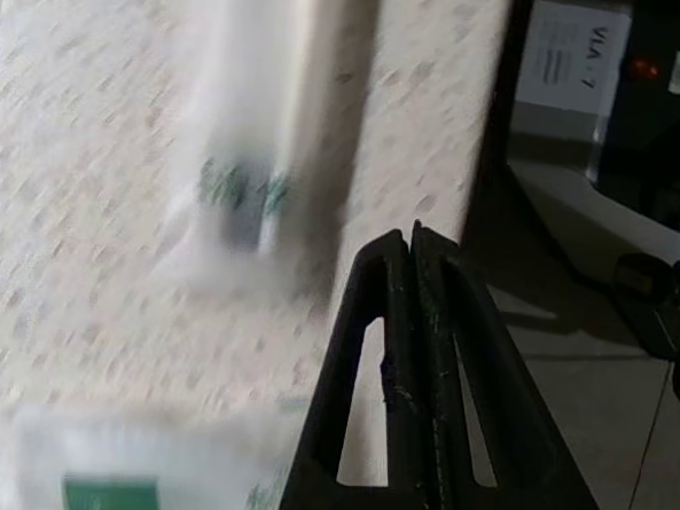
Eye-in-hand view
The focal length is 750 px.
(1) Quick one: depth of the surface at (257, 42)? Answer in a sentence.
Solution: The z-distance from the camera to the surface at (257, 42) is 18.2 cm.
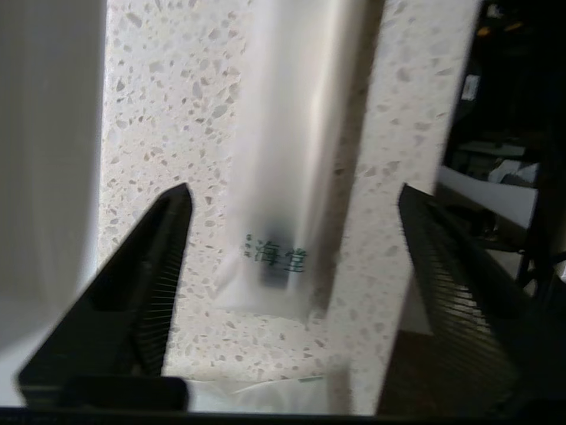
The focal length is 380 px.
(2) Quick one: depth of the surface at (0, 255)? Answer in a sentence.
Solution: The z-distance from the camera to the surface at (0, 255) is 29.6 cm.
